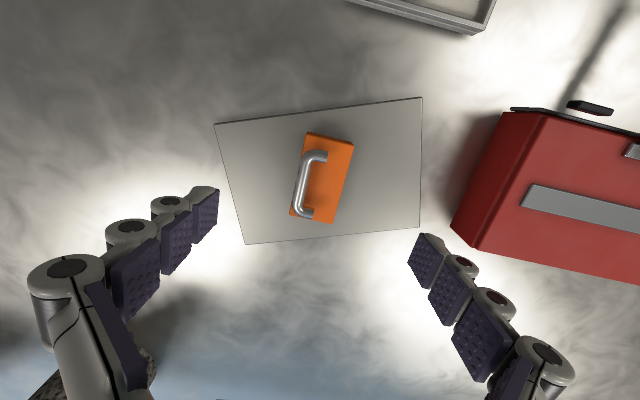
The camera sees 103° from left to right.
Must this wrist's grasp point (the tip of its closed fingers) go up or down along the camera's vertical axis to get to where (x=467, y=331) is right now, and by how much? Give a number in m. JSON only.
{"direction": "down", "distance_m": 0.035}

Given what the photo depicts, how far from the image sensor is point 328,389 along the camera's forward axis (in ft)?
1.413

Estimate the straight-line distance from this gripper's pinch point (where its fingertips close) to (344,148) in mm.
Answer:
125

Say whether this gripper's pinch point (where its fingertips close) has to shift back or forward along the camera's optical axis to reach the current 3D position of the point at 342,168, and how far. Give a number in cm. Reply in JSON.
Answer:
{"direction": "forward", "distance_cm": 10.9}

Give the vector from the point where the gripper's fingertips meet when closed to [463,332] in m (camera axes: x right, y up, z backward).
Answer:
(0.058, -0.037, 0.048)

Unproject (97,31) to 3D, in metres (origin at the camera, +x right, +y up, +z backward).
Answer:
(-0.216, 0.164, -0.246)

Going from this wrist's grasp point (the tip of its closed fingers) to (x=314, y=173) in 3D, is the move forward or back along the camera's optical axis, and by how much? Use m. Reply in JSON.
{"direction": "forward", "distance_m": 0.112}

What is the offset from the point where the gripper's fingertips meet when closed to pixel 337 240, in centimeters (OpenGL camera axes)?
(2.3, -3.6, -17.7)

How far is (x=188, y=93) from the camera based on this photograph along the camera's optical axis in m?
0.265

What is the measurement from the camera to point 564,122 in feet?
0.708

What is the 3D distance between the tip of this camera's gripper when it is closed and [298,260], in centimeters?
20.2

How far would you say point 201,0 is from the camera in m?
0.236

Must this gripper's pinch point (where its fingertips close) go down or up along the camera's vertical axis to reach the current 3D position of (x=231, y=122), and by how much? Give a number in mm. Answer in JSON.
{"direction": "up", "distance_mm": 98}

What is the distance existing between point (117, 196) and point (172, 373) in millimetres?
314

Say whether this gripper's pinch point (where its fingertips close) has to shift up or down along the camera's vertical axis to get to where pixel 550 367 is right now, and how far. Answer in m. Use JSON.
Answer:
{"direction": "down", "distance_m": 0.034}

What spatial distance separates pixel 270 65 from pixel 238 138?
81 mm

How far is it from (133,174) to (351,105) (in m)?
0.263

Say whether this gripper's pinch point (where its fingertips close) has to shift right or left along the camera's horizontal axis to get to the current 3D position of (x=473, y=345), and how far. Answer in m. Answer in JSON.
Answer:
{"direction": "right", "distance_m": 0.058}

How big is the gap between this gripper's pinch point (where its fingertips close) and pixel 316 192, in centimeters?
12.1

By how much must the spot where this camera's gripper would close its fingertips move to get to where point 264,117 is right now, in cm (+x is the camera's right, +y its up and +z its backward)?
(-5.8, 10.3, -11.7)
